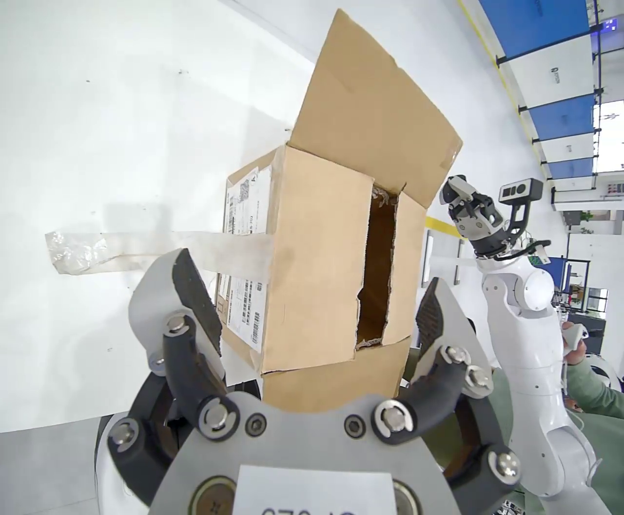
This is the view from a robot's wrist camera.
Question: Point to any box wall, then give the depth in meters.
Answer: (313, 273), 0.264 m

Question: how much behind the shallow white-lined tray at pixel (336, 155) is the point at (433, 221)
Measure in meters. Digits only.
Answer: Can't see any shallow white-lined tray

